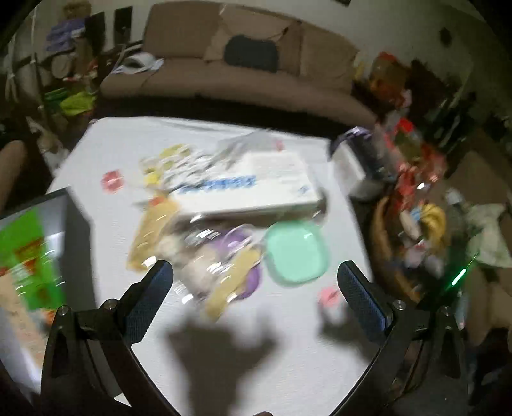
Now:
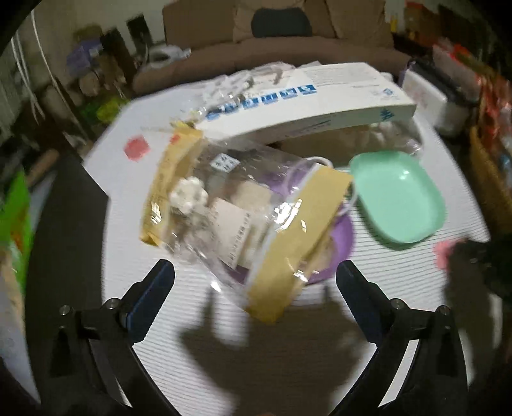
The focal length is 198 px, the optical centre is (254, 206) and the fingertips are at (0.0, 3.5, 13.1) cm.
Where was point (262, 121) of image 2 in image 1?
[213, 205]
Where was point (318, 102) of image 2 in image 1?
[253, 195]
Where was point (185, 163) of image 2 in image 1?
[167, 226]
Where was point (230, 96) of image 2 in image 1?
[194, 174]
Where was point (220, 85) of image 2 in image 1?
[188, 158]
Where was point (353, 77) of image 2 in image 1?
[285, 169]
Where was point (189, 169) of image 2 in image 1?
[170, 231]
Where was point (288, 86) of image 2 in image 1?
[237, 174]
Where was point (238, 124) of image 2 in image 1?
[198, 204]
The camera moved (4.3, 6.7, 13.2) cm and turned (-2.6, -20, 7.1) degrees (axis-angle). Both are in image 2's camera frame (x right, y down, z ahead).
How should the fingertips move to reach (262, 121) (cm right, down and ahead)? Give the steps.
In image 1: (213, 205)
Lens distortion: too large to triangulate
Estimated depth: about 17.6 cm
Right of the camera: about 0.8 cm
Down from the camera: about -8.1 cm
From the fingertips = (right, down, depth) - fingertips = (0.8, -8.1, 17.6) - (0.0, 3.5, 13.1) = (0.8, -11.6, 4.5) cm
Would the fingertips close on that exact spot? no
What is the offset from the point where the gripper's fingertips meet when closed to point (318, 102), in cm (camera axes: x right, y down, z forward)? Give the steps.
In image 1: (253, 195)
Lens distortion: too large to triangulate
Estimated depth: about 17.4 cm
Right of the camera: about 6.5 cm
Down from the camera: about -10.6 cm
From the fingertips = (right, down, depth) - fingertips = (6.5, -10.6, 17.4) - (0.0, 3.5, 13.1) = (6.5, -14.1, 4.3) cm
Would the fingertips close on that exact spot? no
